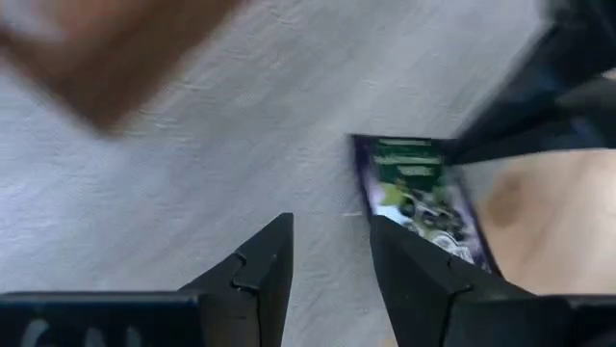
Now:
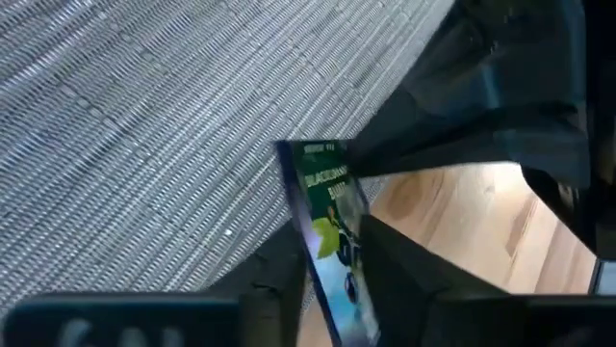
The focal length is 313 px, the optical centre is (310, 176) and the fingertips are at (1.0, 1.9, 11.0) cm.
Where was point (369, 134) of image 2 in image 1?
[461, 129]
